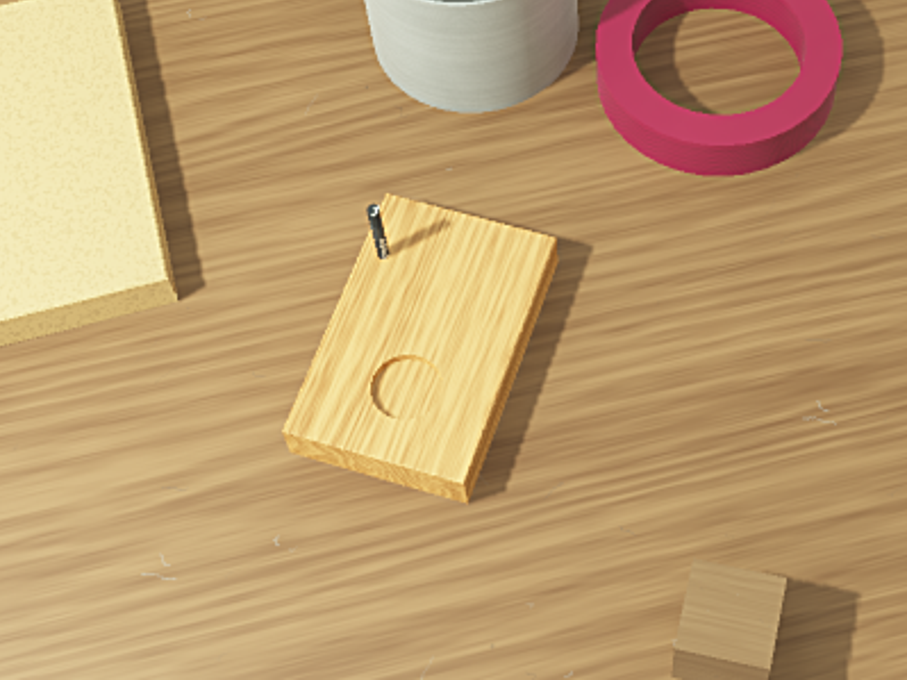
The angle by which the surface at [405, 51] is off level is 90°.
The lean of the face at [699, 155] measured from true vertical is 1°.
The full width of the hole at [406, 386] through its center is 0.028 m.
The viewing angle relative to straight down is 28°.
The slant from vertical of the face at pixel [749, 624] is 90°.
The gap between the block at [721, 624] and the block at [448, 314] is 0.093 m.
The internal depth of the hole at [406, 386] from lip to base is 0.005 m.
